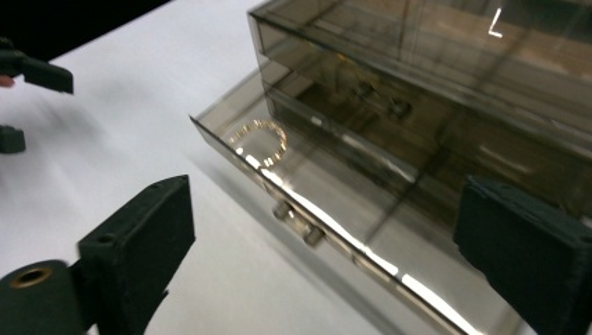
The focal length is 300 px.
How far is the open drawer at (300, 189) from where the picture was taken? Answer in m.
Roughly 0.248 m.
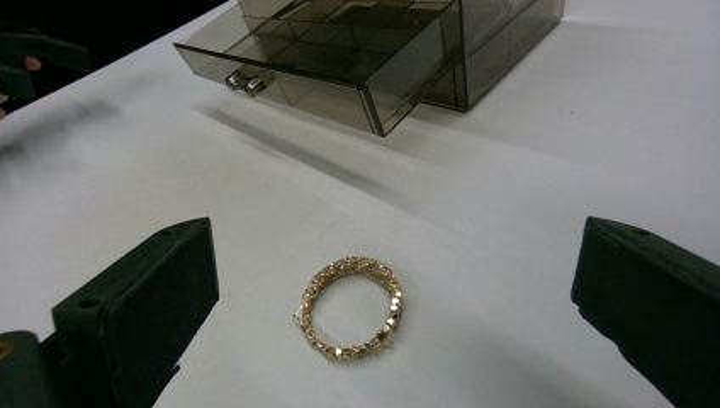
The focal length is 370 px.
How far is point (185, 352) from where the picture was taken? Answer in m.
Roughly 0.165 m.
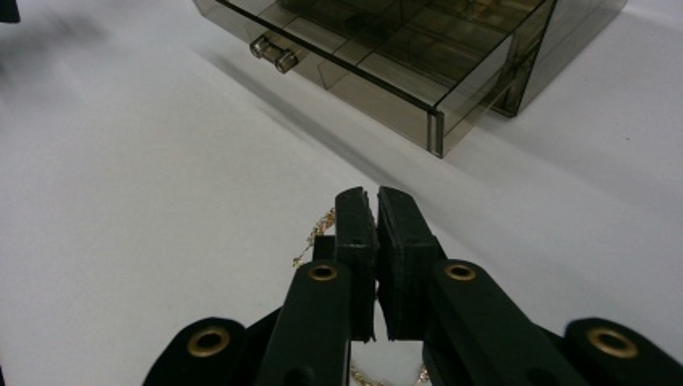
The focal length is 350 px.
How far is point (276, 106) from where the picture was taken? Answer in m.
Roughly 0.248 m.
